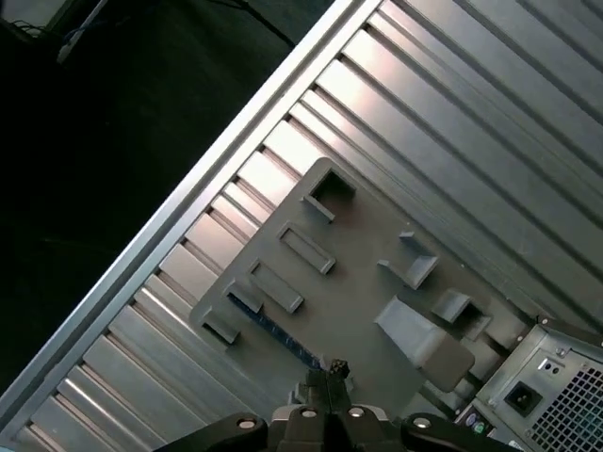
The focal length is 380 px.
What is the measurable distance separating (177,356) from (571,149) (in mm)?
437

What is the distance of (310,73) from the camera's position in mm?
367

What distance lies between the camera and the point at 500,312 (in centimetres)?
36.4

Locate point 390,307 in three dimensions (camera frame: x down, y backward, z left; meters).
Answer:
(0.073, -0.354, -0.086)

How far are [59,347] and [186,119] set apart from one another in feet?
3.12

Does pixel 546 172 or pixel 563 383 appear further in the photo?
pixel 546 172

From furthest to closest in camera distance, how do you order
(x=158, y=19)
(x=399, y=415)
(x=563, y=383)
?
(x=158, y=19) → (x=399, y=415) → (x=563, y=383)

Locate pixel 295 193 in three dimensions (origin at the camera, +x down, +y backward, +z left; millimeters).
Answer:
(-36, -360, 4)

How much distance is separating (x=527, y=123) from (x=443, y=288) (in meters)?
0.18

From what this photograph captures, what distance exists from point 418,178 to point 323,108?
0.12 metres

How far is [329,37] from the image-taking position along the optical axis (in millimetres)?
368

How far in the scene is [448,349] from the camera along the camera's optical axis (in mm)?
220

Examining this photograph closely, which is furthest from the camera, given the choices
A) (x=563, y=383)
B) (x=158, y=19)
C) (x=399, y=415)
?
(x=158, y=19)

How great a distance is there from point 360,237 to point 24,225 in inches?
49.90

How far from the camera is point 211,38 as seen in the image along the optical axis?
119.2 centimetres

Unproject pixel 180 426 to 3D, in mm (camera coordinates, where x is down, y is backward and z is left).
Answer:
(192, -364, 118)

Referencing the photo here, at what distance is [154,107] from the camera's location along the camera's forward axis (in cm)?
119.1

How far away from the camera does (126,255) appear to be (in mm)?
366

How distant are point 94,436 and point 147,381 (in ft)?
0.25

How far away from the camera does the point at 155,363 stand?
0.37 meters

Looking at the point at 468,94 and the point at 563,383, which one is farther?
the point at 468,94

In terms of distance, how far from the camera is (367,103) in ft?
1.20
